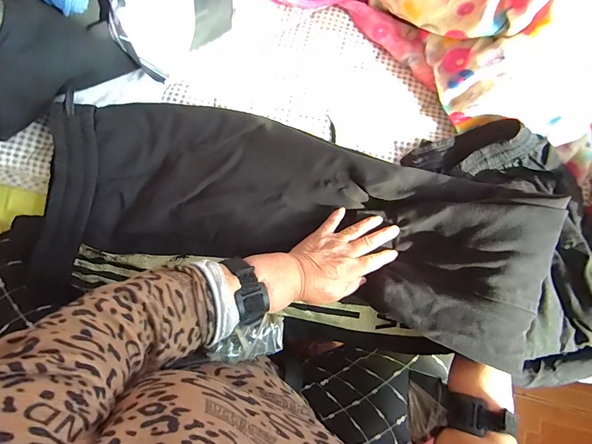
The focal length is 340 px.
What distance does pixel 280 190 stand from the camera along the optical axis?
0.437m

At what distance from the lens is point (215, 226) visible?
0.443 m

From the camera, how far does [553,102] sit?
1.377 ft

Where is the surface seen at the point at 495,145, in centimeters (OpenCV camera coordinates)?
(26.1, -10.1, 44.9)

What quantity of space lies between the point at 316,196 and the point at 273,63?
0.704 feet

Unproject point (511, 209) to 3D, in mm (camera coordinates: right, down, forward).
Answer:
(242, -14, 385)

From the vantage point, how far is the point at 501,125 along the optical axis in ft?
1.452

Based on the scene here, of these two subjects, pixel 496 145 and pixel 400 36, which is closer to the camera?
pixel 496 145

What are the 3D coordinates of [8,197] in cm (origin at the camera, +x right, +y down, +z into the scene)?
(-38.4, -3.3, 44.9)

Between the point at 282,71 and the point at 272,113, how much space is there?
67mm

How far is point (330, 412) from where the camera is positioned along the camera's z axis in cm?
44.5

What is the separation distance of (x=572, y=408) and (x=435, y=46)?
39.46 inches

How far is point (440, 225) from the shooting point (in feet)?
1.357

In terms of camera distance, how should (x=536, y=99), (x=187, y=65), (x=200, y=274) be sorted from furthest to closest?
(x=187, y=65)
(x=536, y=99)
(x=200, y=274)

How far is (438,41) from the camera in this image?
0.464 meters

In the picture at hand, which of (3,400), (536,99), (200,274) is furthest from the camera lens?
(536,99)

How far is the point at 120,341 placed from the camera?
0.830ft

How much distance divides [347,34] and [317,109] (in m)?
0.133

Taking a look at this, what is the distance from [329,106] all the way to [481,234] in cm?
26.1

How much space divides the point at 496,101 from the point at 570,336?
299mm

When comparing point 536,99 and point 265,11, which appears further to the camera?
point 265,11

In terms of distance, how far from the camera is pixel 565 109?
41.9 centimetres

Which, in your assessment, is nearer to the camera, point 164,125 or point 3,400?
point 3,400
